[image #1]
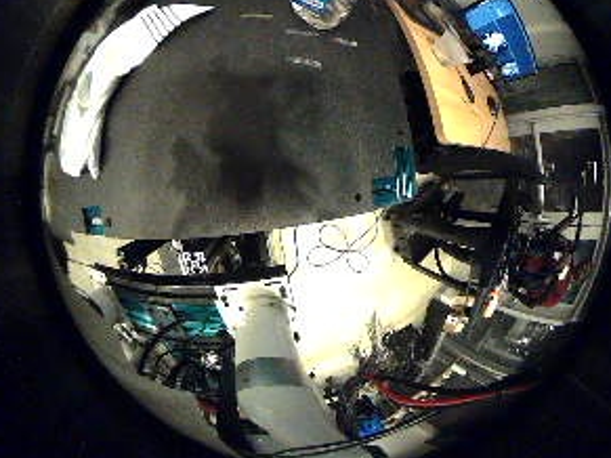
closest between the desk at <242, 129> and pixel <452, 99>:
desk at <242, 129>
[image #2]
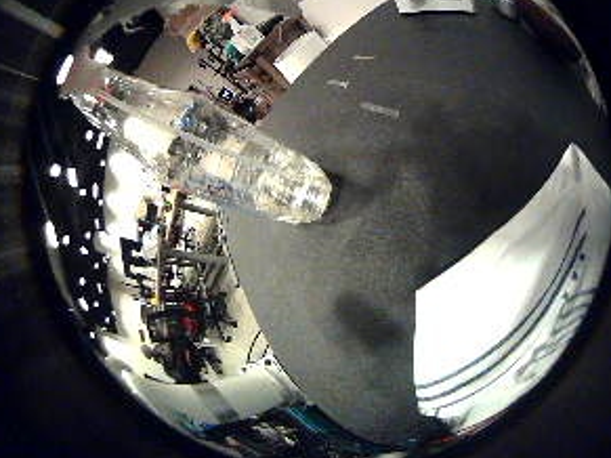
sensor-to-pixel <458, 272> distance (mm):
69
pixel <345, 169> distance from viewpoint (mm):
142
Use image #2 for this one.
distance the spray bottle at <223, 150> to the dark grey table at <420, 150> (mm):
141
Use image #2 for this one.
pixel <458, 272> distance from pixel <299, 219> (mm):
125
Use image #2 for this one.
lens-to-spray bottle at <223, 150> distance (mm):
66
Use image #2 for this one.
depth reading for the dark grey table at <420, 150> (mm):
96
